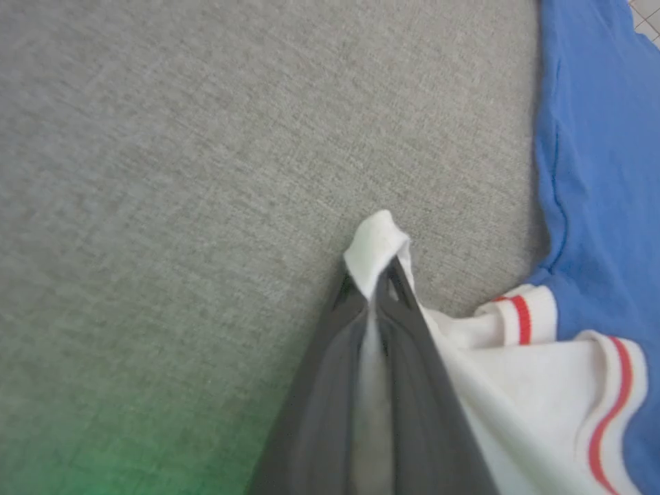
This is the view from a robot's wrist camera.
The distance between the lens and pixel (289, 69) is 3.9 inches.
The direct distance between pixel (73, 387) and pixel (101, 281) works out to 0.9 inches.
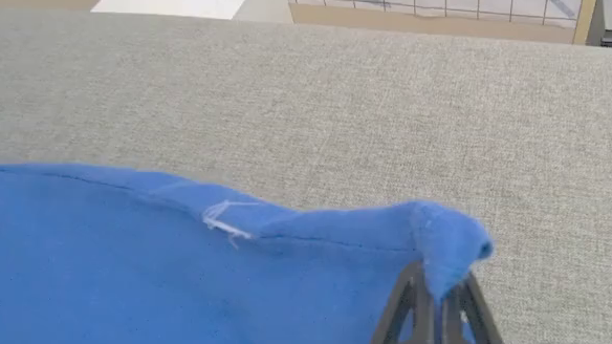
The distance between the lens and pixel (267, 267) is 7.1 inches.
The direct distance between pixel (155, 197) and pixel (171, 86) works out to 3.7 inches.
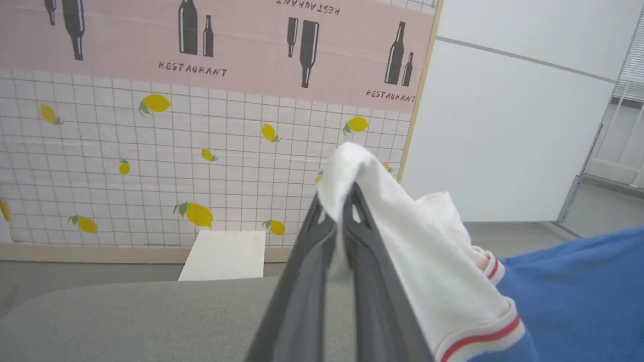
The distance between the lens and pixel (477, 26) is 38.1 inches.
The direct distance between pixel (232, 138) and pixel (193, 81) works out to 7.3 inches.
